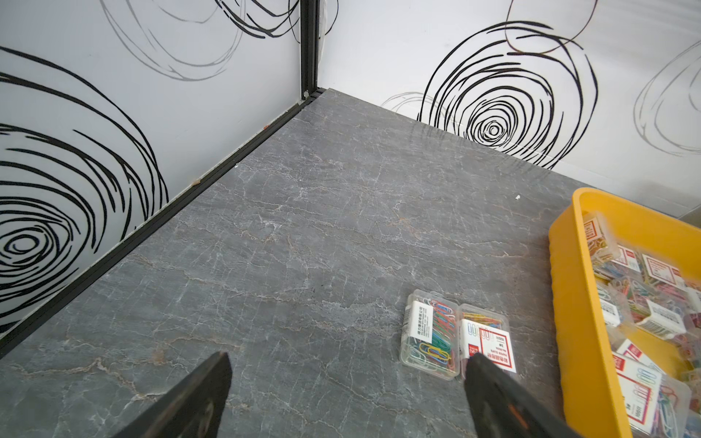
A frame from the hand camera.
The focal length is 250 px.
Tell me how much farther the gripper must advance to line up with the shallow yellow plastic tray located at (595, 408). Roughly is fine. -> 0.05 metres
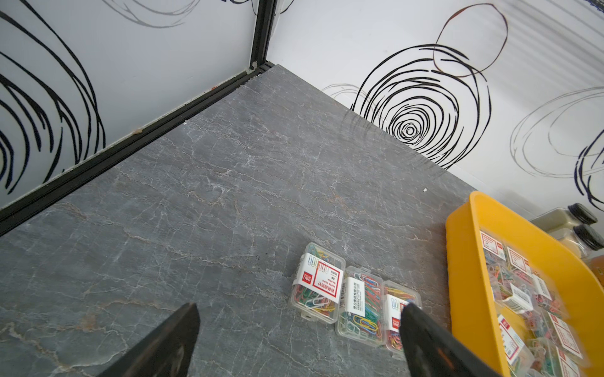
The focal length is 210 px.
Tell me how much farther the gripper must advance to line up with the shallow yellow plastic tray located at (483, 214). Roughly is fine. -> 0.27 metres
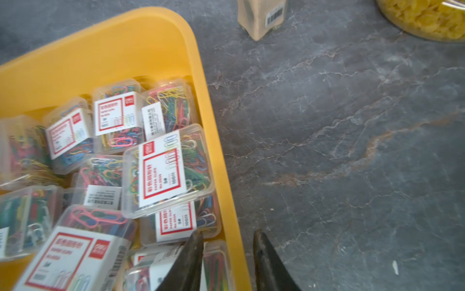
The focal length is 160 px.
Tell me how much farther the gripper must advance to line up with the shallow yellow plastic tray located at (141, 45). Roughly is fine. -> 0.11 metres
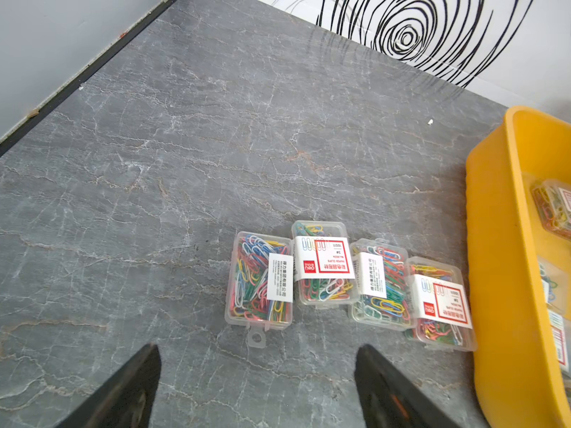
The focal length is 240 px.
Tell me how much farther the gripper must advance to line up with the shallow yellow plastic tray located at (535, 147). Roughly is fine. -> 0.25 metres
